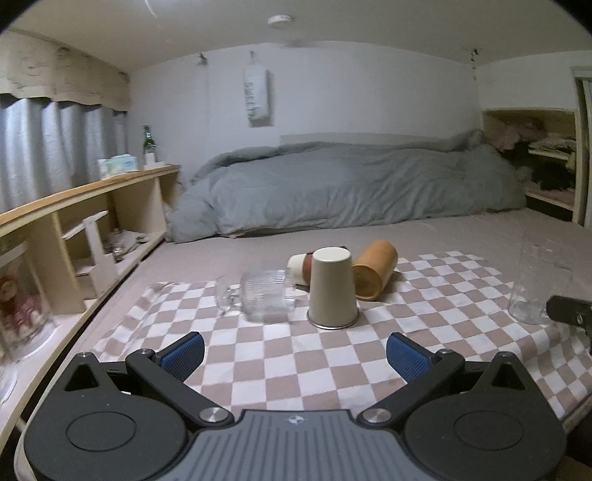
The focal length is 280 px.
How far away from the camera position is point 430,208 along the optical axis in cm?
114.0

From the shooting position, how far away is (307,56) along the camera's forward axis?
1.164 m

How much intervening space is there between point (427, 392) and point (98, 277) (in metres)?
0.742

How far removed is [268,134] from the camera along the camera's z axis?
132.7 cm

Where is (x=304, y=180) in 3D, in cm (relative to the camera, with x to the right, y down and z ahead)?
(3.5, -37.5, 113.0)

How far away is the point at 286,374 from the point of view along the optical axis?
12.53 inches

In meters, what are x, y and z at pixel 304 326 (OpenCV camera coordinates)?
(0.012, 0.085, 0.405)

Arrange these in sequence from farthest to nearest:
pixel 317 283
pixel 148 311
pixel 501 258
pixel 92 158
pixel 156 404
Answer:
1. pixel 92 158
2. pixel 501 258
3. pixel 148 311
4. pixel 317 283
5. pixel 156 404

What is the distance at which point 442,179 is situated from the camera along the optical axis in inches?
46.48

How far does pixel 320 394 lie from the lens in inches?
11.16

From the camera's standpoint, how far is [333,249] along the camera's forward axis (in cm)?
40.4

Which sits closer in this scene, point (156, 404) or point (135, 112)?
point (156, 404)

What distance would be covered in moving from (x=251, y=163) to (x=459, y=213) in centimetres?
101.7

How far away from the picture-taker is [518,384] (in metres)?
0.064

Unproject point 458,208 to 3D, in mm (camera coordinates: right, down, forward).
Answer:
(777, -290, 1139)

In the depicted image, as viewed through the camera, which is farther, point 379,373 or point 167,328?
point 167,328

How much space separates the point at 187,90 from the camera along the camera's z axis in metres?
1.169

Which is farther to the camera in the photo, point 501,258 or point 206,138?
point 206,138

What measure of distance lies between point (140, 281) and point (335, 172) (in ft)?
2.948

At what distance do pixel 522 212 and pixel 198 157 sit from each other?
1.792 meters

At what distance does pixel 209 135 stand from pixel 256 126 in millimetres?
252

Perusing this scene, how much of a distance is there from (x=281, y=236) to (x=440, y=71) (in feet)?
4.862

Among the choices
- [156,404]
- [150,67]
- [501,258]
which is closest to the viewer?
[156,404]
